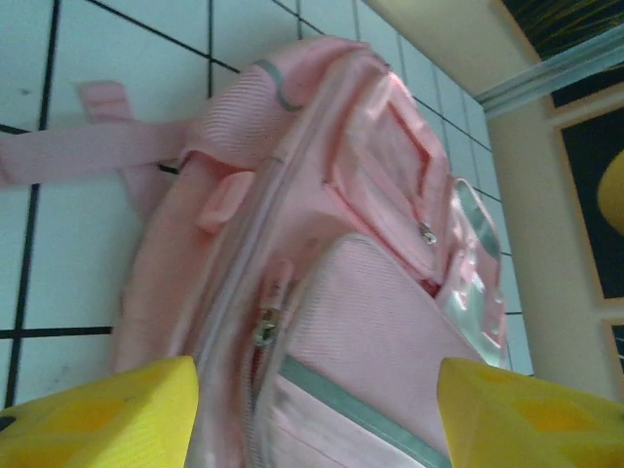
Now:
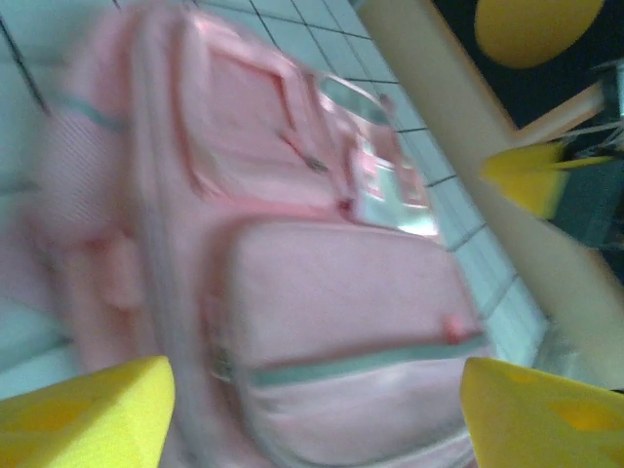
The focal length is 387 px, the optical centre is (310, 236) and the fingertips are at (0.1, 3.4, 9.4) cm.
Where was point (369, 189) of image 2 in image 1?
[457, 289]
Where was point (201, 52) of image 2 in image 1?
[384, 98]
